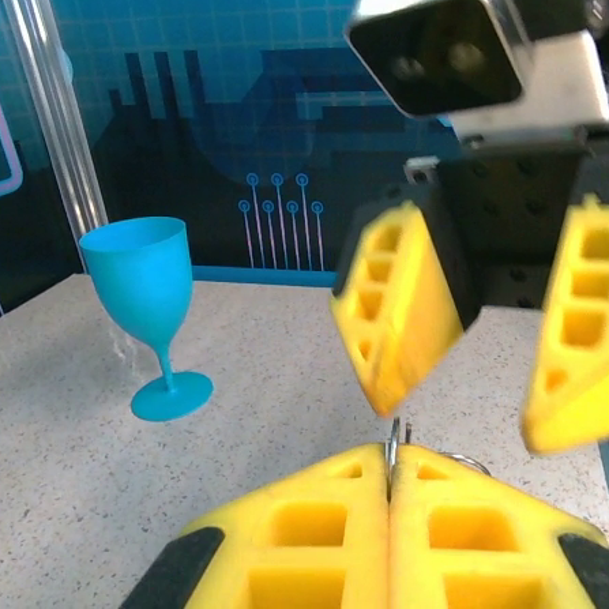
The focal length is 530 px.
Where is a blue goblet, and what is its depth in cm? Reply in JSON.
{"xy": [139, 264], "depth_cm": 40.8}
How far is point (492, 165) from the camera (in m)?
0.169
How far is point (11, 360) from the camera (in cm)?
57.6
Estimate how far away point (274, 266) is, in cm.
78.8
